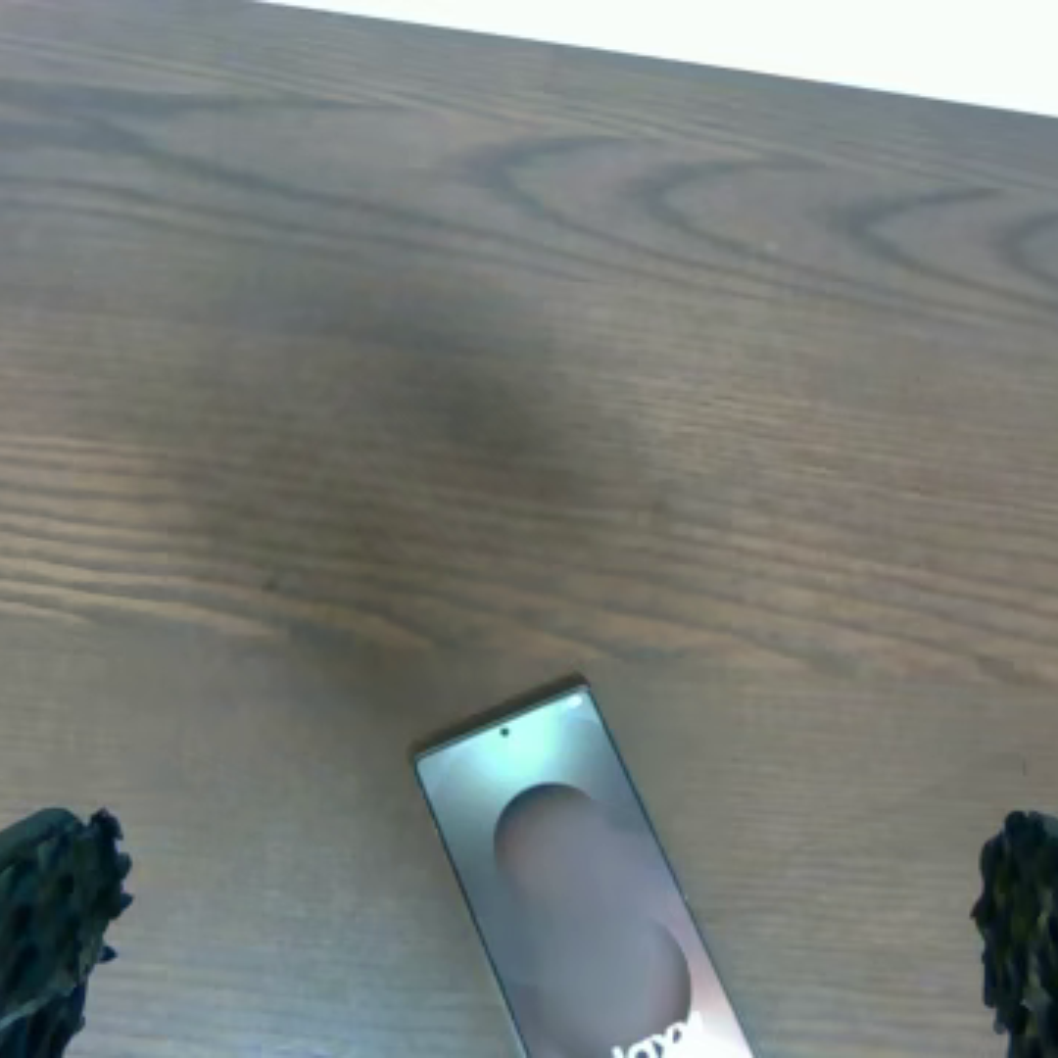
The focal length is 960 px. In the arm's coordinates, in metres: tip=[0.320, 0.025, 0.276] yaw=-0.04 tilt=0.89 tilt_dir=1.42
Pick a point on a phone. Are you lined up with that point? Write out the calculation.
Phone: pixel (598, 956)
Going straight down, the gripper lands at: (433, 932)
Error right in the picture ≈ 0.060 m
Error up in the picture ≈ -0.007 m
Picture right, in the arm's axes = (cos(yaw), sin(yaw)) = (cos(-0.04), sin(-0.04)) = (0.999, -0.040)
Picture up, in the arm's axes = (-sin(yaw), cos(yaw)) = (0.040, 0.999)
Move = error right × picture right + error up × picture up = 0.060 × (0.999, -0.040) + (-0.007) × (0.040, 0.999) = (0.060, -0.009) m
New position = tip + move = (0.320, 0.025) + (0.060, -0.009) = (0.380, 0.016) m
Distance to move = √(0.060² + (-0.009)²) = 0.061 m
Lined up (within 0.02 m)? 0.061 ≥ 0.02, so no
